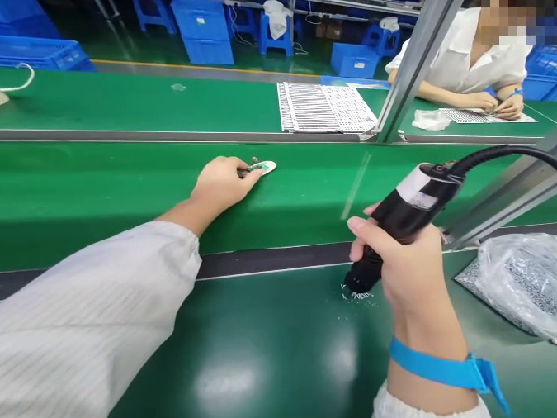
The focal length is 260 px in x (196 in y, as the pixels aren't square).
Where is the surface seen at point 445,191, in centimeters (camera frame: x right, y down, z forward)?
(12.0, -1.5, 16.4)

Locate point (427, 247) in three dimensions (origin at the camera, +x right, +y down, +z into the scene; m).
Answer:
(0.127, 0.045, 0.205)

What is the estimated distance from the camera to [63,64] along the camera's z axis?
1.701 metres

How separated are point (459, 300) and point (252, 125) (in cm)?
124.7

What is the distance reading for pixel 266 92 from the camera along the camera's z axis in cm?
113.1

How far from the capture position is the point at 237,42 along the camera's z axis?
9.309 ft

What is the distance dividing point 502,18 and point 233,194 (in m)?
1.001

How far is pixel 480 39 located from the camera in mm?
592

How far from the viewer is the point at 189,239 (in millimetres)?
317

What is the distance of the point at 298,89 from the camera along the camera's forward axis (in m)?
0.718

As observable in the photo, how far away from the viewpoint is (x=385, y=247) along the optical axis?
20.2 centimetres

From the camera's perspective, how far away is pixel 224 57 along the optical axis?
239.8cm

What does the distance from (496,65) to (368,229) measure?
3.416 ft

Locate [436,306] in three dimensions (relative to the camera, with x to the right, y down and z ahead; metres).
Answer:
(0.123, 0.102, 0.192)

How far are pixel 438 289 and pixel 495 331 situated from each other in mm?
219

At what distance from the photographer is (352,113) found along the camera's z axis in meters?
0.620
